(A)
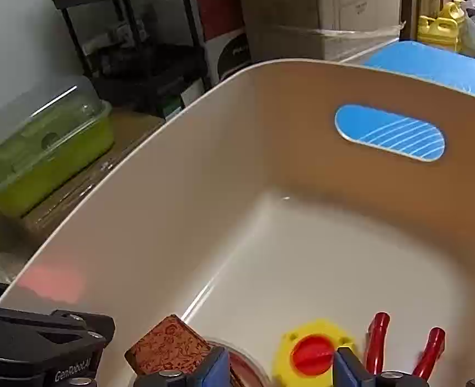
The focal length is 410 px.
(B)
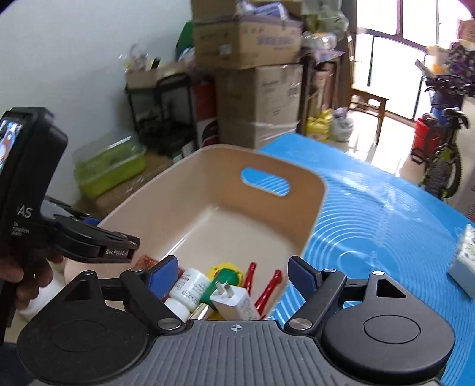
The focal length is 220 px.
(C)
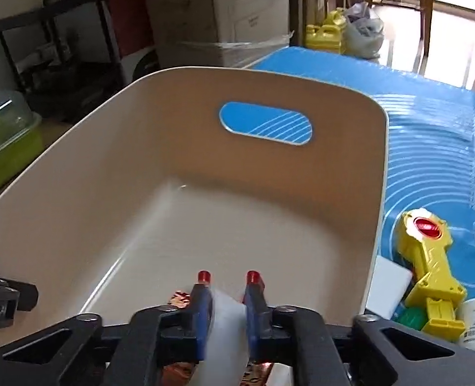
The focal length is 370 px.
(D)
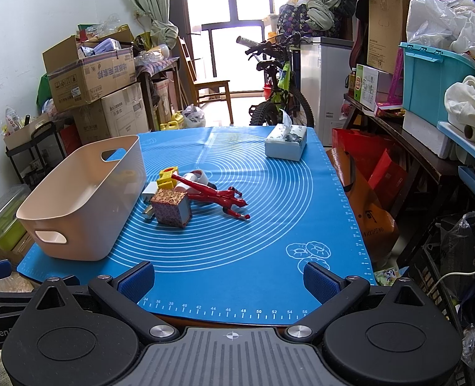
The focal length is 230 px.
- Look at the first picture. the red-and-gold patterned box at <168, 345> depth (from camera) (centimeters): 20.0
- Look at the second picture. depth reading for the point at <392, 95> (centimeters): 205.6
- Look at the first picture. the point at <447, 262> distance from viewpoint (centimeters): 26.2
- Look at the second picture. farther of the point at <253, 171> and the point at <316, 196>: point at <253, 171>
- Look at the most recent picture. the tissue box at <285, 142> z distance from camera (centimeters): 54.6
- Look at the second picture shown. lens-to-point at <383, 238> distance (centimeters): 32.9
